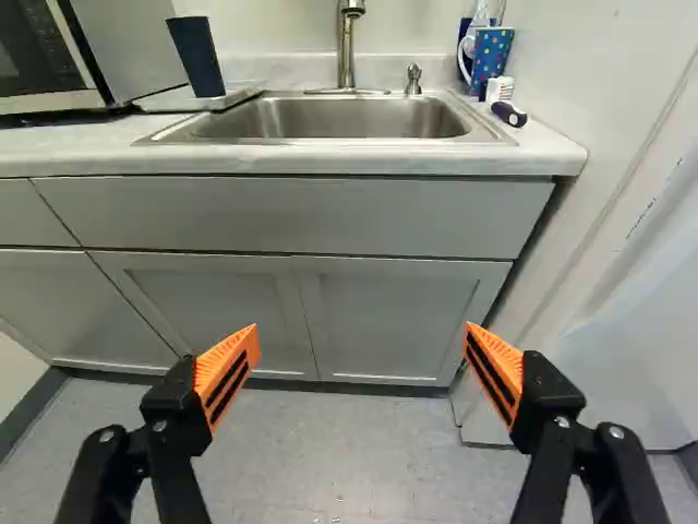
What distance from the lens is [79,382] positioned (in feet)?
3.184

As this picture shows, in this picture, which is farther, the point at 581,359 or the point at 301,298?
the point at 301,298

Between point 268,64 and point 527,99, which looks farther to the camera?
point 268,64

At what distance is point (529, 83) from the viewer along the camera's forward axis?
1.750ft

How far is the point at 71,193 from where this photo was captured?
465 millimetres

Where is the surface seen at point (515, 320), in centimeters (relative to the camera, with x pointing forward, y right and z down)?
(55.6, 33.4, 10.3)

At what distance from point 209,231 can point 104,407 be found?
922mm

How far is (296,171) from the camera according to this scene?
1.353ft

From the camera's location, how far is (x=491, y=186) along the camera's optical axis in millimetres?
412

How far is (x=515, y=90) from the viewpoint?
59.5 centimetres

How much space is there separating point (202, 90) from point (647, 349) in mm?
1044

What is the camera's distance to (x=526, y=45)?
1.795 ft

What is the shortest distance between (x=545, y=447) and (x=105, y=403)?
1.344 meters

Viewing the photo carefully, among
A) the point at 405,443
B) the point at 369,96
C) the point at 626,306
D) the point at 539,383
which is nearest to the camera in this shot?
the point at 539,383

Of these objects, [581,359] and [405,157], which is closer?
[405,157]

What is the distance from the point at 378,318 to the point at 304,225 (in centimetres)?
31.4

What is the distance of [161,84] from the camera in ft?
2.203

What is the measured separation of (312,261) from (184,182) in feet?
0.846

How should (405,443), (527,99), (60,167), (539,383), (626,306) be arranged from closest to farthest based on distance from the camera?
(539,383) < (626,306) < (60,167) < (527,99) < (405,443)

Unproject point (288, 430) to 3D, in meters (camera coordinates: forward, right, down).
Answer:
(0.875, -0.237, 0.533)

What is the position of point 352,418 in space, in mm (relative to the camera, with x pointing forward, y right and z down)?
(907, -22, 510)

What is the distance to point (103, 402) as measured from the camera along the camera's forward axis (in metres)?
0.919

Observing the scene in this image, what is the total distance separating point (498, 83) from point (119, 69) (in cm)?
84.8
